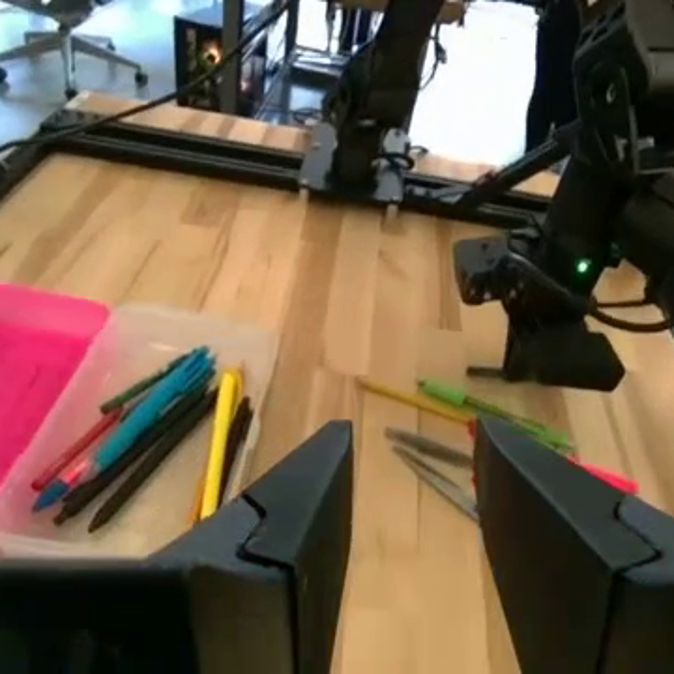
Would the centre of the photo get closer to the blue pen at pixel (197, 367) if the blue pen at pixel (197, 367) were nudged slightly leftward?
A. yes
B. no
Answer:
B.
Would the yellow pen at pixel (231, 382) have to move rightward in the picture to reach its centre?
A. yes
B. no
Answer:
A.
